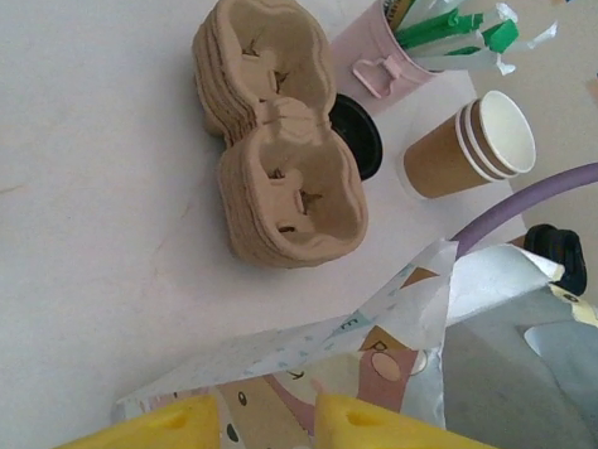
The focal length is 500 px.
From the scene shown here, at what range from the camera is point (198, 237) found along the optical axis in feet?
1.277

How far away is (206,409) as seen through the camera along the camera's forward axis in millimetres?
83

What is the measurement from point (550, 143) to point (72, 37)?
65.6 cm

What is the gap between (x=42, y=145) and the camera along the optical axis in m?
0.334

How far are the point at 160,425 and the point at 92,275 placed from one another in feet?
0.917

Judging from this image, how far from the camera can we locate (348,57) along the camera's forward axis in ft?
1.545

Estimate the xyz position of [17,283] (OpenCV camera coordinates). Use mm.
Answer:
(-178, 37, 297)

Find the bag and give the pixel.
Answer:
(384, 331)

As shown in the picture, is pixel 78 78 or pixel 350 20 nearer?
pixel 78 78

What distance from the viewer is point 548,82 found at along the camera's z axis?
0.744m

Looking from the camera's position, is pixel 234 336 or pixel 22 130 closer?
pixel 22 130

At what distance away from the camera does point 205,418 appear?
80 millimetres

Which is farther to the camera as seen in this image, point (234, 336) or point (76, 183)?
point (234, 336)

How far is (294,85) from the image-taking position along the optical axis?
42.2 centimetres

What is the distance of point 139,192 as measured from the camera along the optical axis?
369mm

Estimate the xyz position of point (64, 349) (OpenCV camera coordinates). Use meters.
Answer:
(-0.149, 0.080, 0.303)

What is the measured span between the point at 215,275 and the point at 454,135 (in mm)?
279

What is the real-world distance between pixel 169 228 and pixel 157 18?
19.6 cm
